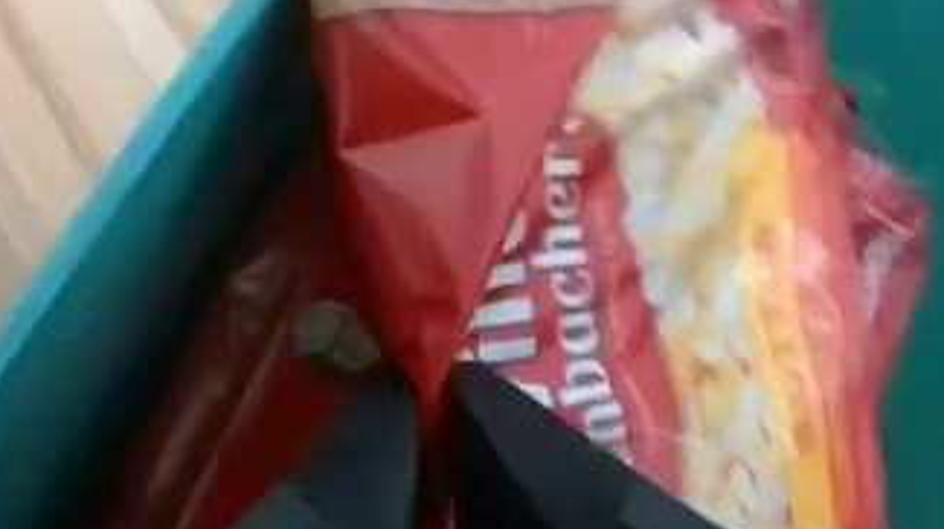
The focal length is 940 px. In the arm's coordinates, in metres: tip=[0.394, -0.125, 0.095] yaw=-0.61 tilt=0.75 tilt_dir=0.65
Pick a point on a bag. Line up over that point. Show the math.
Bag: at (402, 300)
Going straight down, the gripper lands at: (261, 477)
Offset right in the image ≈ -0.009 m (as if seen from straight overhead; perspective puts the point's pixel right of the landing spot)
Offset up in the image ≈ 0.007 m
Image right, in the arm's axes = (cos(yaw), sin(yaw)) = (cos(-0.61), sin(-0.61)) = (0.820, -0.573)
Image up, in the arm's axes = (-sin(yaw), cos(yaw)) = (0.573, 0.820)
Move = offset right * image right + offset up * image up = -0.009 * (0.820, -0.573) + 0.007 * (0.573, 0.820) = (-0.003, 0.011) m
New position = tip + move = (0.394, -0.125) + (-0.003, 0.011) = (0.391, -0.114) m
Length of the move = sqrt((-0.003)^2 + 0.011^2) = 0.011 m
Lined up before the move (within 0.02 m)? 0.011 < 0.02, so yes
